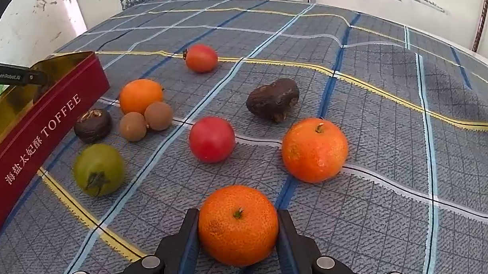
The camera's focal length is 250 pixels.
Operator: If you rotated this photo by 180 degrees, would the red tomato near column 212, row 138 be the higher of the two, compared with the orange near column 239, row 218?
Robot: no
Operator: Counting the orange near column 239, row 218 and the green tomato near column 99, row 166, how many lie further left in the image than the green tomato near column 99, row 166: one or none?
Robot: none
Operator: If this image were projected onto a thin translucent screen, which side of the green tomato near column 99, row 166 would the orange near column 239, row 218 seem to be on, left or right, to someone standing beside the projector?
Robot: right
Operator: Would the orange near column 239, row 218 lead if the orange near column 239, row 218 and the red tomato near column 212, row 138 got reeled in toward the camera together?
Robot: yes
